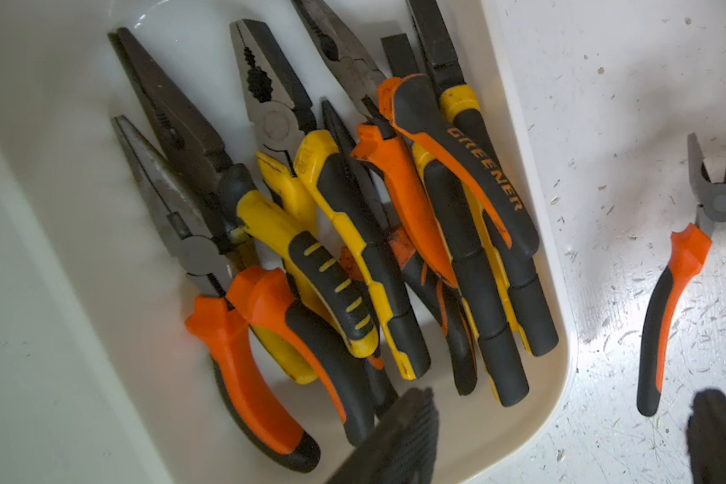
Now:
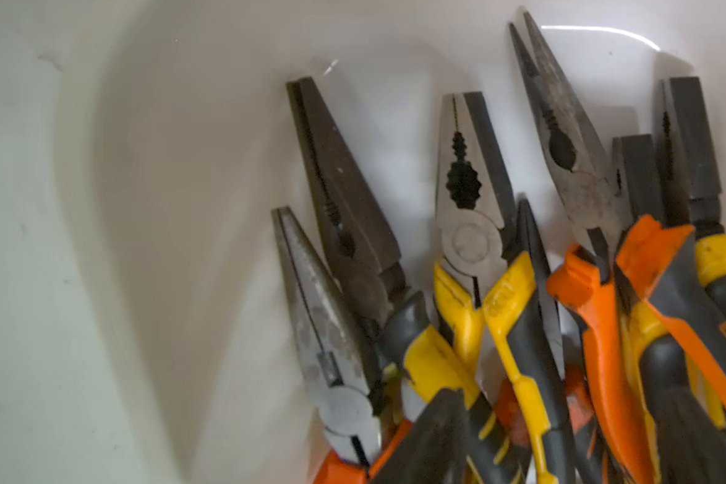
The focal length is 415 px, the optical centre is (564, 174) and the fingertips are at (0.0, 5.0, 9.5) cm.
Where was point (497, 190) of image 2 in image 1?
[284, 83]
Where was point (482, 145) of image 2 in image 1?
[265, 53]
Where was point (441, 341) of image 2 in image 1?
[269, 201]
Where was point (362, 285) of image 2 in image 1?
[196, 168]
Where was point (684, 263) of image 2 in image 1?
[412, 93]
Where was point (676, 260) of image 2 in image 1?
[401, 89]
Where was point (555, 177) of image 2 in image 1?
[333, 72]
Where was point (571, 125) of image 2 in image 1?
[328, 28]
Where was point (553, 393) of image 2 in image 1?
[366, 224]
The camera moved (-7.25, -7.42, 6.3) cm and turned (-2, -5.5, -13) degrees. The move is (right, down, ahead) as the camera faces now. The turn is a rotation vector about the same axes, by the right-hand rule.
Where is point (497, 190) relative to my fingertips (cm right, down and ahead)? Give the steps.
In image 1: (284, 83)
Lens distortion: small
Without the rotation = (284, 83) rotated by (2, 5.5, 13) degrees = (363, 19)
Shift in y = 19 - 190 = -171 px
Pixels from centre = 19 - 174 = -155 px
Depth = (focal length * move down - pixels from centre * move ahead) / shift = (415 * (-7.42) - (-155) * 6.3) / (-171) = (-3079.3 - (-976.5)) / (-171) = -2102.8 / (-171) = 12.3 cm
Right of the camera = (x - centre x) * depth / focal length = (497 - 564) * 12.3 / 415 = -2.0 cm
Down from the camera = (y - centre y) * depth / focal length = (190 - 174) * 12.3 / 415 = 0.5 cm
From the fingertips = (right, down, depth) - fingertips = (-2.0, 0.5, 12.3) - (0.0, 5.0, 9.5) = (-2.0, -4.5, 2.8) cm
If I closed now, would that point be between the fingertips? no
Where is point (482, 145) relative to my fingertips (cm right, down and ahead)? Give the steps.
In image 1: (265, 53)
Lens distortion: small
Without the rotation = (265, 53) rotated by (2, 5.5, 13) degrees = (352, -13)
Shift in y = -13 - 145 = -158 px
Pixels from centre = -13 - 174 = -187 px
Depth = (focal length * move down - pixels from centre * move ahead) / shift = (415 * (-7.42) - (-187) * 6.3) / (-158) = (-3079.3 - (-1178.1)) / (-158) = -1901.2 / (-158) = 12.0 cm
Right of the camera = (x - centre x) * depth / focal length = (482 - 564) * 12.0 / 415 = -2.4 cm
Down from the camera = (y - centre y) * depth / focal length = (145 - 174) * 12.0 / 415 = -0.8 cm
From the fingertips = (right, down, depth) - fingertips = (-2.4, -0.8, 12.0) - (0.0, 5.0, 9.5) = (-2.4, -5.8, 2.5) cm
If I closed now, would that point be between the fingertips? no
